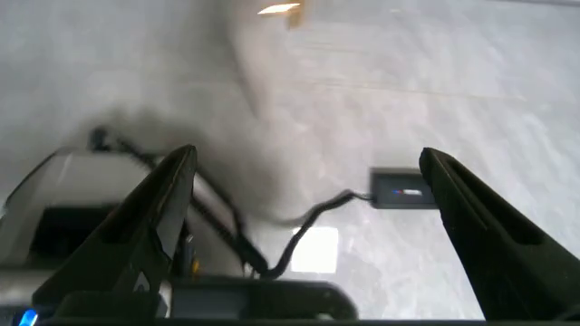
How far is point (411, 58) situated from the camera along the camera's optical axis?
817 mm

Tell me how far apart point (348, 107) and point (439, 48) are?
308 millimetres

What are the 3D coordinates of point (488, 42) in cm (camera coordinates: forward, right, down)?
(83.8, 56.0, -33.8)

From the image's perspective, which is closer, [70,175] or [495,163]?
[70,175]

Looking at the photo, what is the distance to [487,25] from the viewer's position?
0.839 meters

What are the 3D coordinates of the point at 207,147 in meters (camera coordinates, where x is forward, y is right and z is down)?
(0.780, -0.212, -0.038)

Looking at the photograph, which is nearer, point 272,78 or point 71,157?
point 71,157

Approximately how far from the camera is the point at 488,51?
2.747 feet

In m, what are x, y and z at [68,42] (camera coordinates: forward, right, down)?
(0.764, -0.568, -0.308)

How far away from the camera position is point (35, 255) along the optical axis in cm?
52.6

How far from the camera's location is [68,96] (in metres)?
0.763

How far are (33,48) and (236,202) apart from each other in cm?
65.1

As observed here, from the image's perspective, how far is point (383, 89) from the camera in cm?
81.2

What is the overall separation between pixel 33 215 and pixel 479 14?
3.818ft

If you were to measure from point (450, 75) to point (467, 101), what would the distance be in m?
0.086

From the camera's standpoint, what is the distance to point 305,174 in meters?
0.798

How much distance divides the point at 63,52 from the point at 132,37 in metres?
0.178

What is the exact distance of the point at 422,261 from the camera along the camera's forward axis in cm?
82.6

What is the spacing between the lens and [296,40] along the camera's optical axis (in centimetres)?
79.5

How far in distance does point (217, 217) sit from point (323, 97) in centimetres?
43.4

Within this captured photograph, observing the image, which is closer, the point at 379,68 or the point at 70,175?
the point at 70,175
